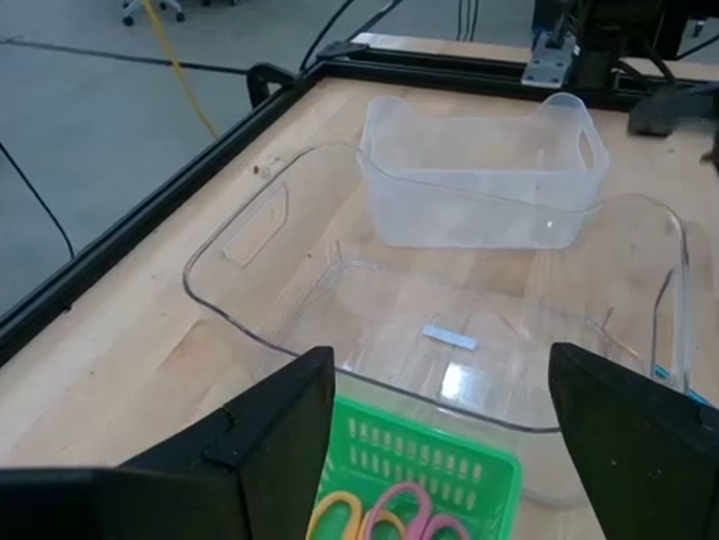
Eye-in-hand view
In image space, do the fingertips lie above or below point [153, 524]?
Above.
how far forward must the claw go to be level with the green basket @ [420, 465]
Approximately 10.8 cm.
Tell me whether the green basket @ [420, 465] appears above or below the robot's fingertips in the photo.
Below.
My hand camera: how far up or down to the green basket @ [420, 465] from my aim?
Down: 12.5 cm.
